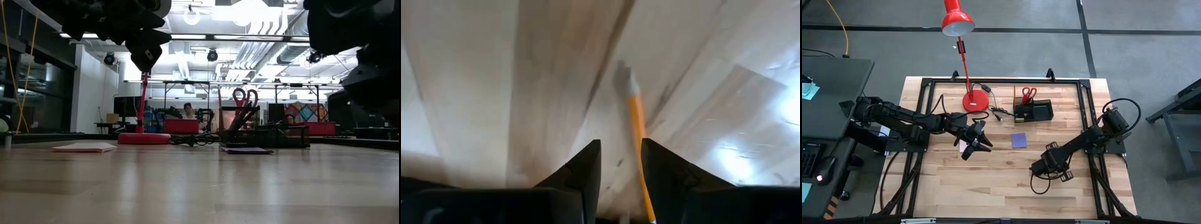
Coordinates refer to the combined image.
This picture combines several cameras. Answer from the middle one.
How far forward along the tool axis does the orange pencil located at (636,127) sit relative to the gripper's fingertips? 1.3 cm
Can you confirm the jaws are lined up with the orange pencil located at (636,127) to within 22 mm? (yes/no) yes
